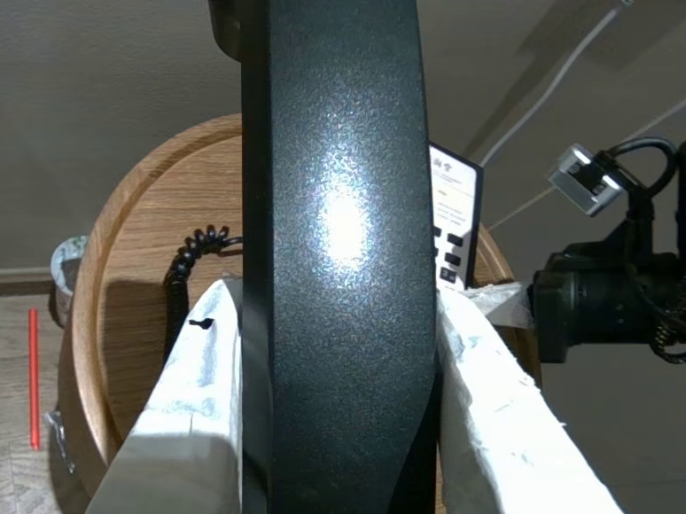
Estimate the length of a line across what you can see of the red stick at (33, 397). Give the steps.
Real size: about 23.7 cm
Endpoints: (32, 307), (35, 449)
Apparent size = sqrt((35 - 32)^2 + (449 - 307)^2) = 142 px
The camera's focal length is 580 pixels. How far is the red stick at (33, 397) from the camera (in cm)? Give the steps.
Depth = focal length * real size / apparent size = 580 * 23.7 / 142 = 96.8 cm
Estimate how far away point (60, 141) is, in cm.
60.1
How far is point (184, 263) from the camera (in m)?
0.41
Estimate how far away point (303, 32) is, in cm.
10.5
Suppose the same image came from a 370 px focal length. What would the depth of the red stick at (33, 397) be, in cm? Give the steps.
Depth = focal length * real size / apparent size = 370 * 23.7 / 142 = 61.8 cm
